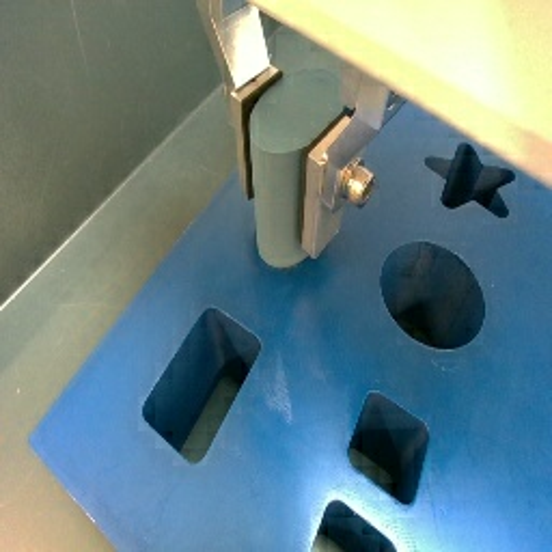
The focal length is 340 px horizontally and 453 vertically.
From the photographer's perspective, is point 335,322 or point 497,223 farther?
point 497,223

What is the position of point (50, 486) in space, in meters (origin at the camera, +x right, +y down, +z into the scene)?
(-0.106, 0.076, 0.161)

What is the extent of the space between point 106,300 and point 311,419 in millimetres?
151

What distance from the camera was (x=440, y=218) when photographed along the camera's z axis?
165 mm

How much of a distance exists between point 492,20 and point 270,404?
10.3cm

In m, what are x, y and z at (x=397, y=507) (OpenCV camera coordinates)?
(0.041, 0.055, 0.106)

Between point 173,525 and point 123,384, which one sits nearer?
point 173,525

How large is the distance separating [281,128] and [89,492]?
4.46 inches

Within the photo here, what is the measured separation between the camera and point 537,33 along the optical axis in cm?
6.1

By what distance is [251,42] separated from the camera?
0.405 ft

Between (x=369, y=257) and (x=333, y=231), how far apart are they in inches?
1.09

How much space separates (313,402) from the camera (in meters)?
0.124

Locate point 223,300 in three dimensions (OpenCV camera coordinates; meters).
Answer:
(-0.020, 0.008, 0.147)

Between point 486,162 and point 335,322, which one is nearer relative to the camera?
point 335,322

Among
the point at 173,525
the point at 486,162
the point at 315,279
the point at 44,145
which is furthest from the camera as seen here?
the point at 44,145

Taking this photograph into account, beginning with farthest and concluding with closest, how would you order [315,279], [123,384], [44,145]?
1. [44,145]
2. [315,279]
3. [123,384]

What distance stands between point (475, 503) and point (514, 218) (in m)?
0.109

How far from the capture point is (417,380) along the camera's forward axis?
12.6 centimetres

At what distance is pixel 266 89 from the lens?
126 mm

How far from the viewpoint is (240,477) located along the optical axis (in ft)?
0.369

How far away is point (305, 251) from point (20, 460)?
0.529 feet

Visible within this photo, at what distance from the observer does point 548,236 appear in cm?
15.7

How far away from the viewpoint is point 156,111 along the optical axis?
276 mm
